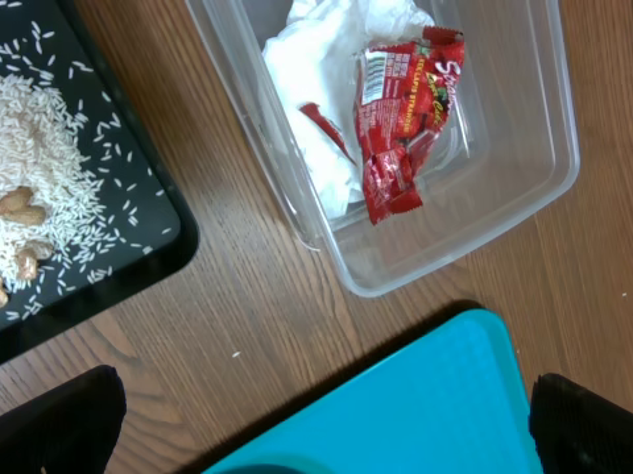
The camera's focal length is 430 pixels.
Given 13 cm, is the surface at column 160, row 240 nearer the camera than that? Write 1 for yes and 0 for no.
Answer: 0
Which is further into the scene, the surface at column 546, row 348 or the surface at column 191, row 441?
Answer: the surface at column 546, row 348
Which of the surface at column 570, row 352 or the surface at column 558, row 145 is the shorter distance from the camera?
Answer: the surface at column 558, row 145
How long would a straight line from the surface at column 160, row 240 to the surface at column 119, row 345 be? Use centimeters.
Answer: 8.3 cm
20 cm: is the surface at column 119, row 345 farther than that from the camera? Write 1 for yes and 0 for no.
Answer: 1
Can you tell how far the surface at column 466, row 439 is from the camera? Use centimeters.
Answer: 44.9 cm
What's the spatial distance between the surface at column 191, row 441 and the surface at column 570, row 352? Use centimeters.
Answer: 41.5 cm
